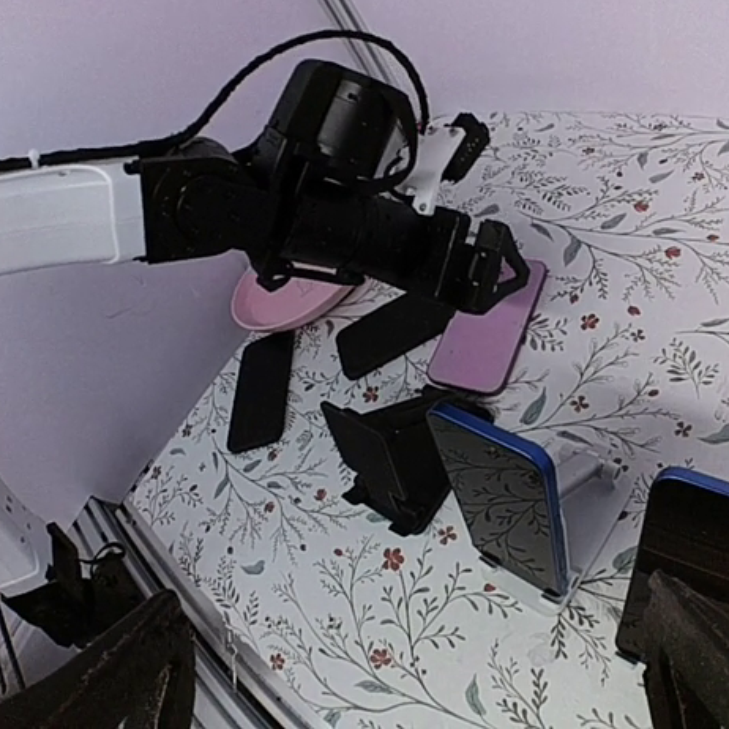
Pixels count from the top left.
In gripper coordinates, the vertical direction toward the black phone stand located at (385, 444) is down.
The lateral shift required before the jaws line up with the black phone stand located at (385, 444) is 1.6 cm left.
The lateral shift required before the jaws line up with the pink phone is 5.8 cm right.
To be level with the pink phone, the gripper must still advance 36.2 cm.
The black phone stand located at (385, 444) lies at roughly 33.4 cm from the camera.
